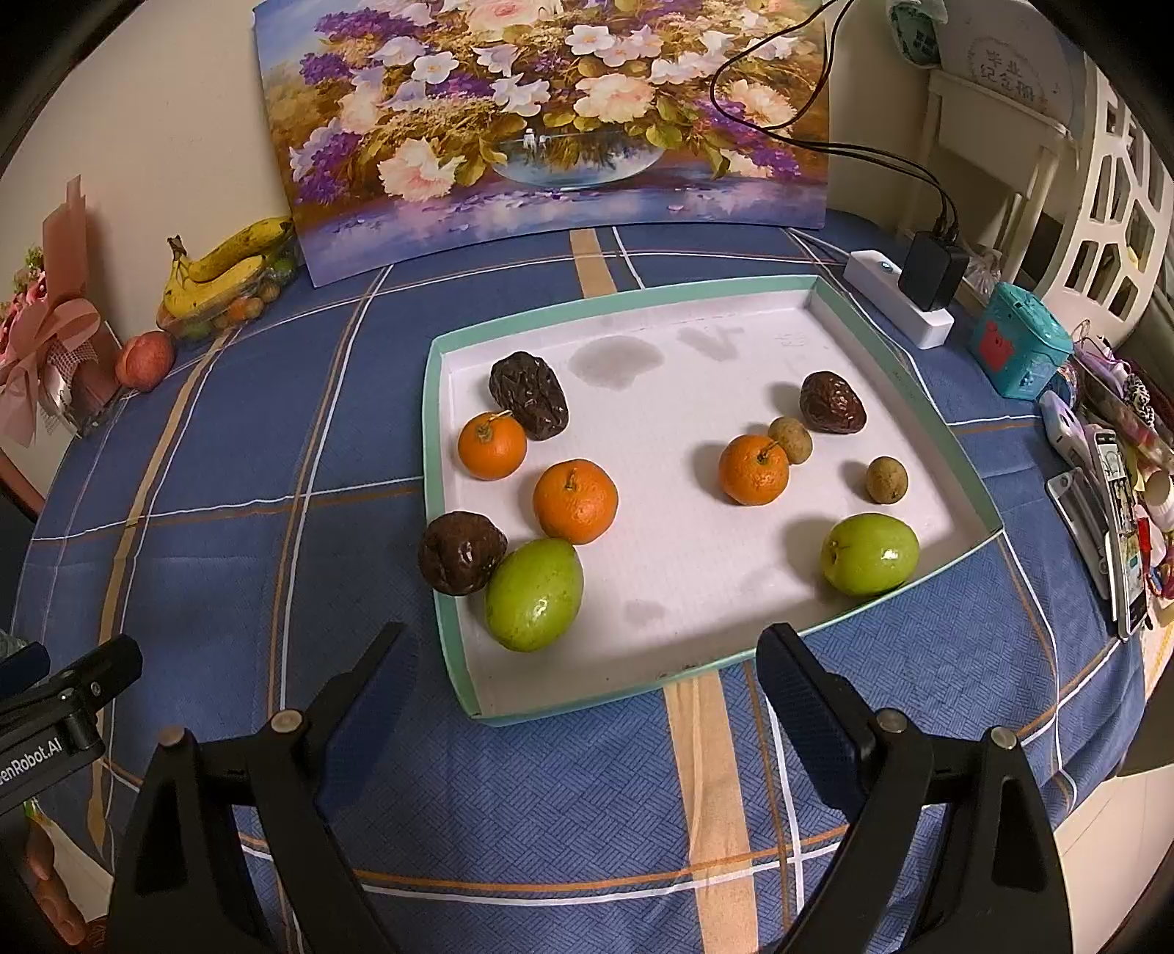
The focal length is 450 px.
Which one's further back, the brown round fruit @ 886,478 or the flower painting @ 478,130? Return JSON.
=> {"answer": "flower painting"}
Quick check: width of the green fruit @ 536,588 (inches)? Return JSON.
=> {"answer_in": 1.5}
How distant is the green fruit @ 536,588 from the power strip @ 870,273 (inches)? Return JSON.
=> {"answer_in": 15.9}
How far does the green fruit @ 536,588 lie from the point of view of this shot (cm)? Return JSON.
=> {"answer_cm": 17.2}
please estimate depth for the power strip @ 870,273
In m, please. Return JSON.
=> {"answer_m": 0.316}
